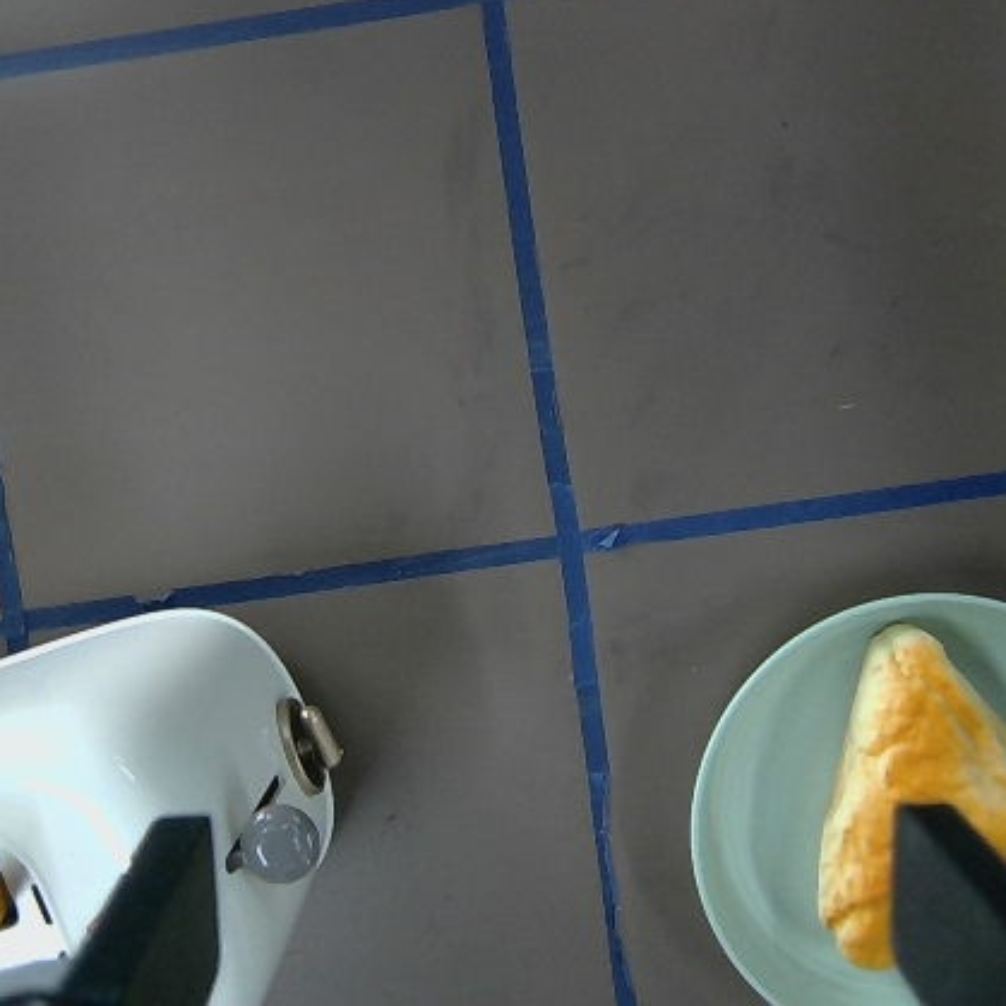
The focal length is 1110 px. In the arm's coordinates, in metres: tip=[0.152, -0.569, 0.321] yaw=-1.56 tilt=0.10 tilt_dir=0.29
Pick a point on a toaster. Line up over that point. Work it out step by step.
Toaster: at (1, 767)
Going straight down, the gripper lands at: (515, 562)
Error right in the image ~ -0.154 m
Error up in the image ~ -0.038 m
Image right, in the arm's axes = (cos(yaw), sin(yaw)) = (cos(-1.56), sin(-1.56)) = (0.011, -1.000)
Image up, in the arm's axes = (-sin(yaw), cos(yaw)) = (1.000, 0.011)
Move = error right * image right + error up * image up = -0.154 * (0.011, -1.000) + (-0.038) * (1.000, 0.011) = (-0.040, 0.154) m
Target = tip + move = (0.152, -0.569) + (-0.040, 0.154) = (0.112, -0.415) m
Length of the move = sqrt((-0.040)**2 + 0.154**2) = 0.159 m
Lined up before moving (within 0.02 m)? 0.159 >= 0.02, so no
